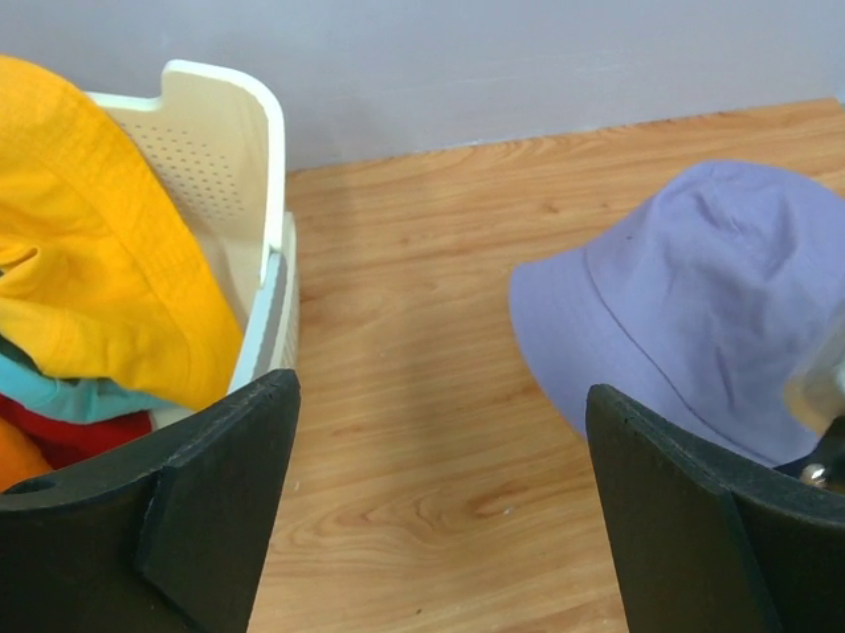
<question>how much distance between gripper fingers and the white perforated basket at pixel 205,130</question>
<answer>The gap between the jaw tips and the white perforated basket at pixel 205,130 is about 31.8 centimetres.</answer>
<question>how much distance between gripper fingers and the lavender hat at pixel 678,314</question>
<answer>The gap between the jaw tips and the lavender hat at pixel 678,314 is about 19.1 centimetres.</answer>
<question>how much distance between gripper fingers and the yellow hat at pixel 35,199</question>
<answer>The gap between the jaw tips and the yellow hat at pixel 35,199 is about 34.3 centimetres.</answer>
